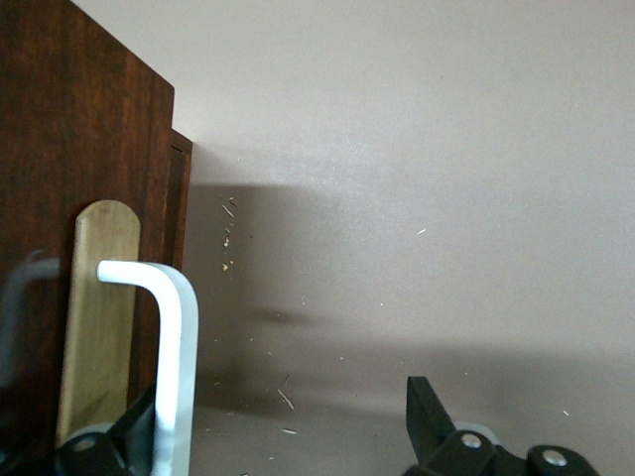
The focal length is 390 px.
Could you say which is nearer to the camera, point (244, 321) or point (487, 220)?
point (487, 220)

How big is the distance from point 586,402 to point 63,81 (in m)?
0.314

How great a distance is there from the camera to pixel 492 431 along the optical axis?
0.247 m

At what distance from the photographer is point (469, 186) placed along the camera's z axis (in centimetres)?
25.5

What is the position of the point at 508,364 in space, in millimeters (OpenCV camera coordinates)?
(121, 79, 247)

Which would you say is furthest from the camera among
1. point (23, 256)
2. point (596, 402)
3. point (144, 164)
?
point (596, 402)

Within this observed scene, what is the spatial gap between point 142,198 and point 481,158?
0.682 feet

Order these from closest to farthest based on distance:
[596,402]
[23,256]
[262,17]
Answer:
[23,256] < [596,402] < [262,17]

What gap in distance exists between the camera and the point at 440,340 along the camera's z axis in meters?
0.256

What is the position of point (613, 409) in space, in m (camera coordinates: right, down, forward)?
(0.180, 0.102, 0.234)

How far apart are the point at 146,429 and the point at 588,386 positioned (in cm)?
25.3

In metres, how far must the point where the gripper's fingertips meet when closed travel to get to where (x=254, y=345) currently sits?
0.123

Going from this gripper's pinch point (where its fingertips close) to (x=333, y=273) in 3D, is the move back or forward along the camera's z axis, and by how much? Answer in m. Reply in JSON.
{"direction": "forward", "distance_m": 0.107}

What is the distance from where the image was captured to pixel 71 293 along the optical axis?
0.427ft

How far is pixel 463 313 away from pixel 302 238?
0.121m

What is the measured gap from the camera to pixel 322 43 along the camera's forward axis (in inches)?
11.00

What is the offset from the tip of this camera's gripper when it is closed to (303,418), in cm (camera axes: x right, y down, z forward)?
(-0.2, 6.3, 10.8)

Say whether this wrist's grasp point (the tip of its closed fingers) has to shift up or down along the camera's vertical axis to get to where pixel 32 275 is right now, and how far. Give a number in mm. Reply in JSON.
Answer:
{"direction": "up", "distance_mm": 52}

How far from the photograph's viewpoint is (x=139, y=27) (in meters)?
0.310

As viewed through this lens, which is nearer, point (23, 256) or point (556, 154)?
point (23, 256)

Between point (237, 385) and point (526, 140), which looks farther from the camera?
point (237, 385)

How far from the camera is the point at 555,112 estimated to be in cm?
24.7

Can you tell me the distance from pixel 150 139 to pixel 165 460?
5.05 inches

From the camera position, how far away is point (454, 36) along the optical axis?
0.261 metres

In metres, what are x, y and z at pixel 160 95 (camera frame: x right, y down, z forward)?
(-0.074, -0.068, 0.177)

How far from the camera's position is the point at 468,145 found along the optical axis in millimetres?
256

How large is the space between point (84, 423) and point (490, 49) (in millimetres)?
302
